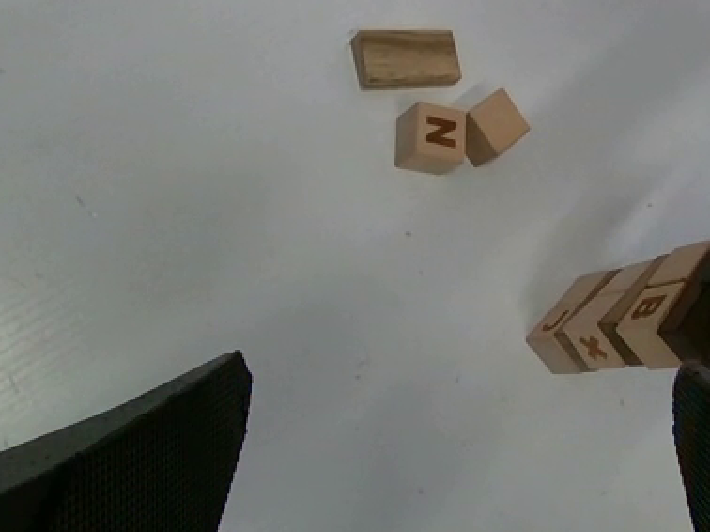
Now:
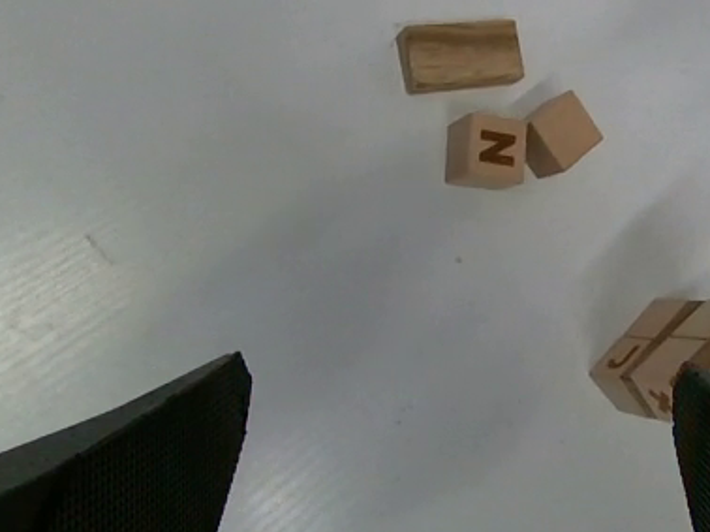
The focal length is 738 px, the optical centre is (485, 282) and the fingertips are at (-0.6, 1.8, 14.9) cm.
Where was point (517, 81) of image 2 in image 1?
[456, 82]
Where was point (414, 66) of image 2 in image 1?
[367, 64]
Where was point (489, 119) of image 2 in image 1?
[433, 107]
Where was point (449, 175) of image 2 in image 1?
[399, 159]
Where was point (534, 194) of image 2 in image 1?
[473, 177]
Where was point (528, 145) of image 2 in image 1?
[467, 132]
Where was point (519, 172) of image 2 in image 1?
[460, 153]
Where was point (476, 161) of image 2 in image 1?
[423, 142]
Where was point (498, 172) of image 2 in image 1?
[442, 152]
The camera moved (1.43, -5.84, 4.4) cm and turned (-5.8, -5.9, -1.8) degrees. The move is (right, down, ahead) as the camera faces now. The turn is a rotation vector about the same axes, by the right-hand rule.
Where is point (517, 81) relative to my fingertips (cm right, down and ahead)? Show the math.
Same point in image 1: (456, 82)
Lens distortion: small
Without the rotation = (456, 82) rotated by (5.8, 5.9, 1.8) degrees = (540, -1)
Parallax in y = -1 - 81 = -82 px
Pixels from centre = -1 - 282 = -283 px
Depth = (focal length * move down - pixels from centre * move ahead) / parallax = (738 * (-5.84) - (-283) * 4.4) / (-82) = (-4309.92 - (-1245.2)) / (-82) = -3064.72 / (-82) = 37.4 cm
Right of the camera = (x - centre x) * depth / focal length = (517 - 485) * 37.4 / 738 = 1.6 cm
Down from the camera = (y - centre y) * depth / focal length = (81 - 282) * 37.4 / 738 = -10.2 cm
Offset = (right, down, depth) - fingertips = (1.6, -10.2, 37.4) - (-0.6, 1.8, 14.9) = (2.2, -12.0, 22.5) cm
Between the fingers? no
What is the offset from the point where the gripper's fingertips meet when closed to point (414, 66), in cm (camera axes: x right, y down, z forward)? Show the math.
Same point in image 1: (367, 64)
Lens distortion: small
Without the rotation = (367, 64) rotated by (5.8, 5.9, 1.8) degrees = (449, -20)
Parallax in y = -20 - 66 = -86 px
Pixels from centre = -20 - 282 = -302 px
Depth = (focal length * move down - pixels from centre * move ahead) / parallax = (738 * (-5.84) - (-302) * 4.4) / (-86) = (-4309.92 - (-1328.8)) / (-86) = -2981.12 / (-86) = 34.7 cm
Right of the camera = (x - centre x) * depth / focal length = (414 - 485) * 34.7 / 738 = -3.3 cm
Down from the camera = (y - centre y) * depth / focal length = (66 - 282) * 34.7 / 738 = -10.2 cm
Offset = (right, down, depth) - fingertips = (-3.3, -10.2, 34.7) - (-0.6, 1.8, 14.9) = (-2.7, -12.0, 19.8) cm
Between the fingers? no
